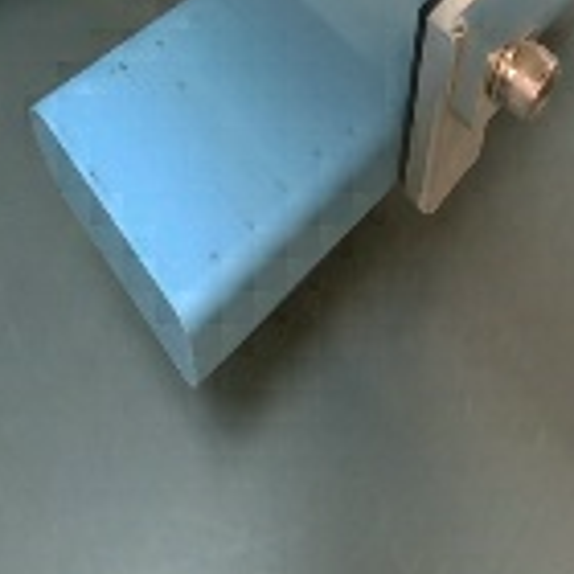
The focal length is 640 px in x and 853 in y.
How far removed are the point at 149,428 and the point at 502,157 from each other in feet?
0.335

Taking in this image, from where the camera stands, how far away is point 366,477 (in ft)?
0.451

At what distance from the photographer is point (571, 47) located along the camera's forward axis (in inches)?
7.06

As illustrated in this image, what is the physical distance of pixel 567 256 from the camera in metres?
0.154

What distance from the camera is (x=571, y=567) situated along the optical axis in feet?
0.422

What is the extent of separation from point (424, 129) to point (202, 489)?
7.2 cm

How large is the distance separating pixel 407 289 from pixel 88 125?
0.077m

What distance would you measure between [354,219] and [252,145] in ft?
0.085

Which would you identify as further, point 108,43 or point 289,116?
point 108,43

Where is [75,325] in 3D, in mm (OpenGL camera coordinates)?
(-50, -7, -154)

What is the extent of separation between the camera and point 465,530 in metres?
0.132

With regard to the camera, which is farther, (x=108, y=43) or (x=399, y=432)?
(x=108, y=43)

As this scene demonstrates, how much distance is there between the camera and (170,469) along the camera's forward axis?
0.140m

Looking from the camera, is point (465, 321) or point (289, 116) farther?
point (465, 321)

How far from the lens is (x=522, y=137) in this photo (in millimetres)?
168

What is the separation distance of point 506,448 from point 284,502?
0.156ft

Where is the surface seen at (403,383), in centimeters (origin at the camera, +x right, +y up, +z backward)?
(2.6, -1.6, -14.5)

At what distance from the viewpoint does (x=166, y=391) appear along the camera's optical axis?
147 mm

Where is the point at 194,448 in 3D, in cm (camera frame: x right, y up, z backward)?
(-2.0, -2.6, -14.2)

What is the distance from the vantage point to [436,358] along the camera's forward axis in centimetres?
14.6

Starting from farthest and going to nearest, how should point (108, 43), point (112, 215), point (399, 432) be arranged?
point (108, 43) > point (399, 432) > point (112, 215)

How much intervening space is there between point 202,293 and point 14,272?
7.2 cm

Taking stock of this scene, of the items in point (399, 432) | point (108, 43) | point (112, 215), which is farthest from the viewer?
point (108, 43)
